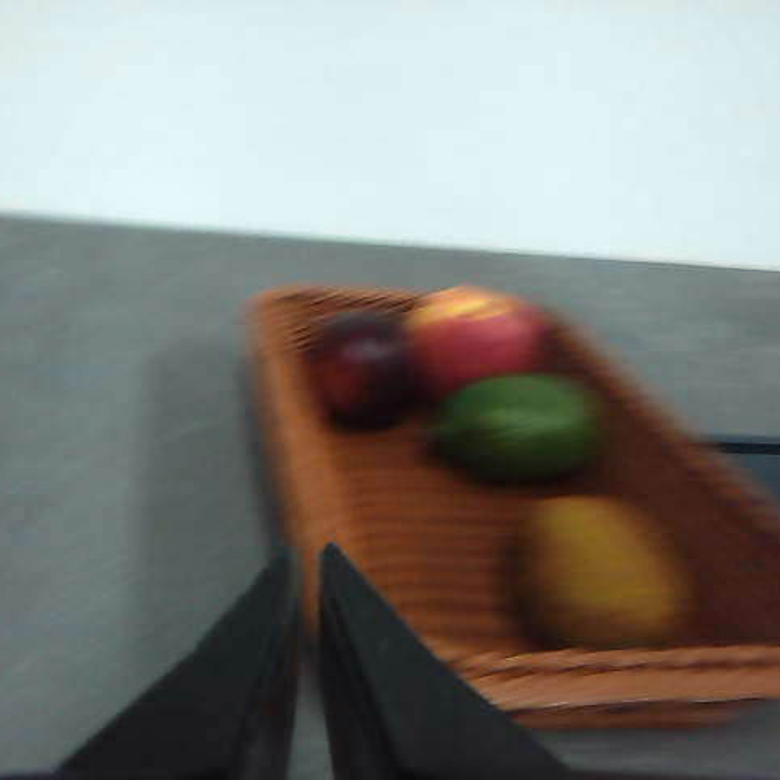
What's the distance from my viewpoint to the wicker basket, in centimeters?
34.2

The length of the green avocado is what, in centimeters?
8.0

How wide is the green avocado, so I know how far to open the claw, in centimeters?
5.3

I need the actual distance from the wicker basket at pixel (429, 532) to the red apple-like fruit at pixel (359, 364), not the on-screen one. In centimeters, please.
9.5

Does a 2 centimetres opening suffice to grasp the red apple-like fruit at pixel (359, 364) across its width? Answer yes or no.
No.

